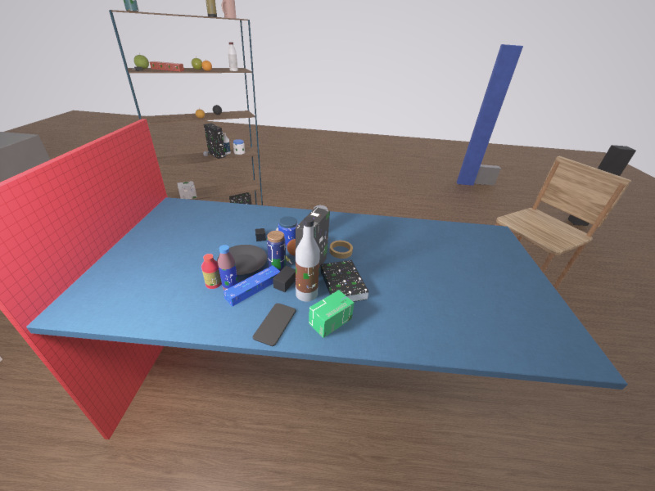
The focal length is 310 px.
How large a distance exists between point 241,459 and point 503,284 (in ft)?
4.150

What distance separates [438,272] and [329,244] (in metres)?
0.455

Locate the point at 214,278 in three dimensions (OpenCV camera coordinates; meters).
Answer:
(-0.382, 0.112, 1.055)

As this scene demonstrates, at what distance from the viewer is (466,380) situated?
1634mm

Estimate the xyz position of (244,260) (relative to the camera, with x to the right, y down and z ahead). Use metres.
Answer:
(-0.322, 0.059, 1.204)

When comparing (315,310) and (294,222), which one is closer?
(315,310)

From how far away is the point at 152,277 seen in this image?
1.107 metres

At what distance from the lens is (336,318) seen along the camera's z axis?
0.930 meters

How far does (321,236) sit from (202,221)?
2.085ft

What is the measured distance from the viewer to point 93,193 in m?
1.114

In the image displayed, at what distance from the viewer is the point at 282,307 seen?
3.331 feet

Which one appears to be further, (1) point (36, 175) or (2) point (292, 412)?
(2) point (292, 412)

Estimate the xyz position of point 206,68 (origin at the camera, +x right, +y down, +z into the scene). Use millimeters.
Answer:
(-787, -1154, 2026)

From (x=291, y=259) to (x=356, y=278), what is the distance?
283 mm

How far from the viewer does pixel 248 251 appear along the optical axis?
1.243 m

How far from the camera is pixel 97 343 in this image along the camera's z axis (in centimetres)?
119.4

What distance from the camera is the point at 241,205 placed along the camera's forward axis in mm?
1559

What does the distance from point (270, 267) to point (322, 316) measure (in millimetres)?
323

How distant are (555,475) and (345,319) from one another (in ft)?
3.941

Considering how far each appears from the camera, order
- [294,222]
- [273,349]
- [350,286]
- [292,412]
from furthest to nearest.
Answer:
[292,412] > [294,222] > [350,286] > [273,349]

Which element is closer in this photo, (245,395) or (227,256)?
(227,256)

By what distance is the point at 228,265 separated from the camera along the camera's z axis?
39.63 inches

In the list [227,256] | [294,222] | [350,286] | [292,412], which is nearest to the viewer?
[227,256]
